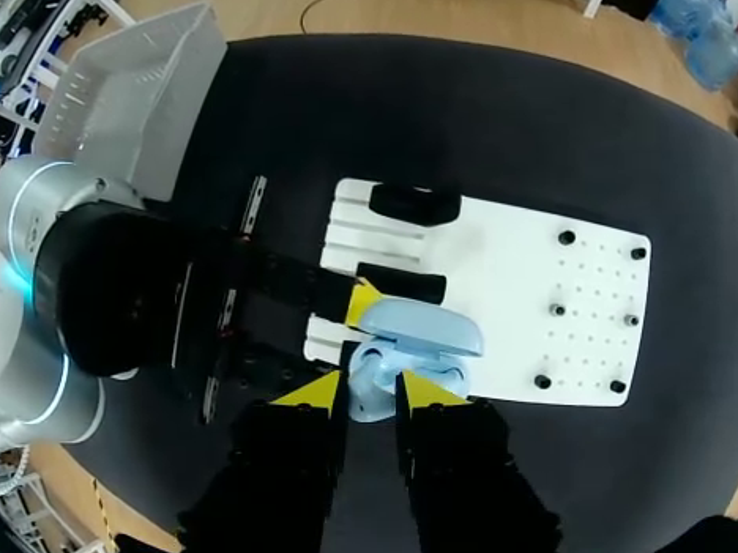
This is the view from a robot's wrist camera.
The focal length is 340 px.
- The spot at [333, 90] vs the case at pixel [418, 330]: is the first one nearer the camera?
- No
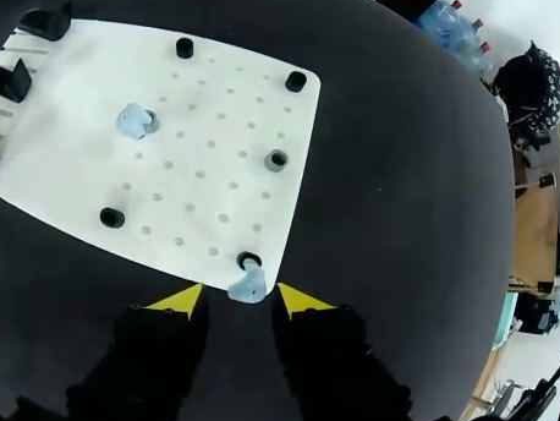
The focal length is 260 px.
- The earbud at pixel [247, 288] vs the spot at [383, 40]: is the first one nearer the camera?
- Yes
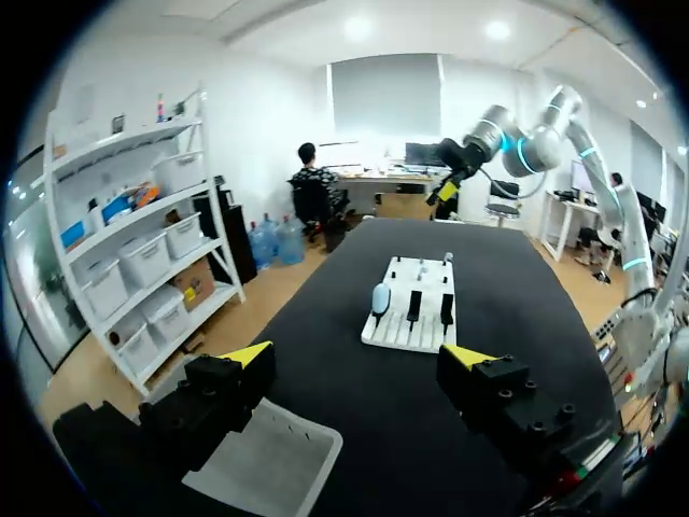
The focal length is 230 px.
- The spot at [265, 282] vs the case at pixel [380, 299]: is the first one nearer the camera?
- No
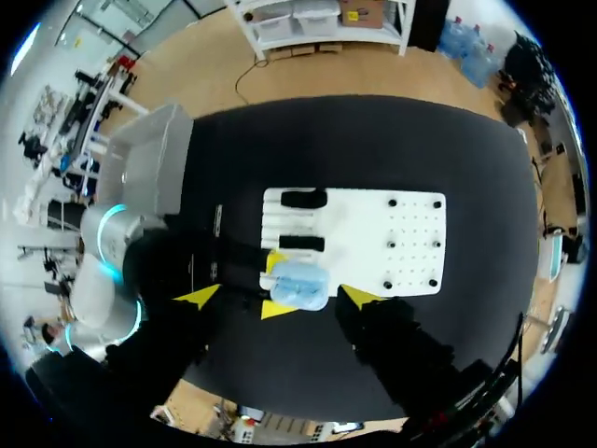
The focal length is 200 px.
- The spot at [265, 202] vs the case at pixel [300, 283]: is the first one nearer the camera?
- No
